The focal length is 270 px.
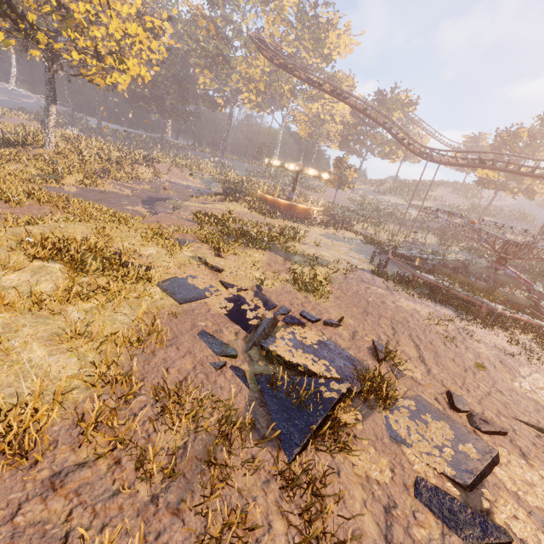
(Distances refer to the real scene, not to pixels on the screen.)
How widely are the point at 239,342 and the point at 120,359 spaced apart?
252 cm

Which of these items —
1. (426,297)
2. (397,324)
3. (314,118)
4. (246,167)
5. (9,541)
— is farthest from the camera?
(246,167)

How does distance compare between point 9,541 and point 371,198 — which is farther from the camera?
point 371,198

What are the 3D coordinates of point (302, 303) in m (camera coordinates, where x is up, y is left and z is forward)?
(-1.10, -1.07, 9.60)

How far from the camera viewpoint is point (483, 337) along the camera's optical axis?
990cm

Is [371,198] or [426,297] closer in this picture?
[426,297]

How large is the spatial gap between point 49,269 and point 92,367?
147 inches

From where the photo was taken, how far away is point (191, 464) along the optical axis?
12.3 ft

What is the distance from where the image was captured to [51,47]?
18438 millimetres

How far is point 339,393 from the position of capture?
5055mm

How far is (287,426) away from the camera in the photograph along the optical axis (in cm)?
452

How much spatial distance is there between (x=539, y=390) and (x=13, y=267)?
47.3 feet

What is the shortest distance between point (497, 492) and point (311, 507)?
3470 mm

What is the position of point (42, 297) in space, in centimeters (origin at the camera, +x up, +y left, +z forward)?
(-60, 529, 625)

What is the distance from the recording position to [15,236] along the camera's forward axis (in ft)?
25.0

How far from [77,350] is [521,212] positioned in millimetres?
67409

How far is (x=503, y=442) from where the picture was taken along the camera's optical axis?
5.62 meters

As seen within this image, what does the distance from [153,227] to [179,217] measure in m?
4.50

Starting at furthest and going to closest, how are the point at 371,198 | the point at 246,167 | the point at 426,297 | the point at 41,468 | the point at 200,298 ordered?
1. the point at 246,167
2. the point at 371,198
3. the point at 426,297
4. the point at 200,298
5. the point at 41,468

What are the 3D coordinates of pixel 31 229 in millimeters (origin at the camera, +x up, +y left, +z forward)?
(1252, 7171, 8094)

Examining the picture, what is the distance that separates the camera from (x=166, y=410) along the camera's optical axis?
4.39m

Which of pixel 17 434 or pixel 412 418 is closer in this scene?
pixel 17 434

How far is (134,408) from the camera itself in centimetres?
430
